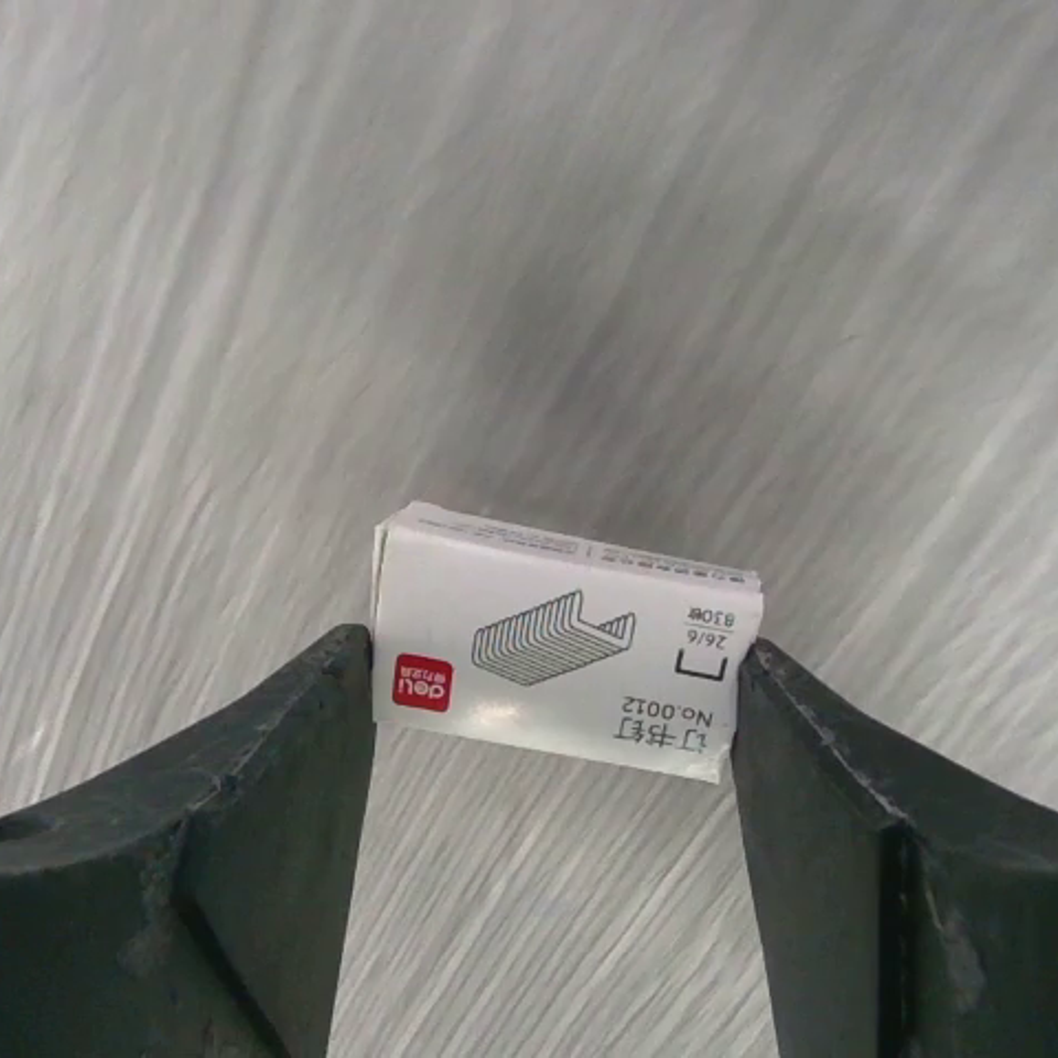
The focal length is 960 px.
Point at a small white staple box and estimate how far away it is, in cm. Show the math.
Position in the image: (560, 640)
Opposite edges: (372, 607), (737, 673)
Apparent size = √((737 − 372)² + (673 − 607)²) = 371 px
Physical size ≈ 5.3 cm
Distance from the camera = focal length × physical size ÷ apparent size = 960 × 5.3 ÷ 371 = 13.7 cm
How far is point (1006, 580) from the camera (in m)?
0.163
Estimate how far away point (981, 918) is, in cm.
5.9
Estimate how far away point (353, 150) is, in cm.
16.6
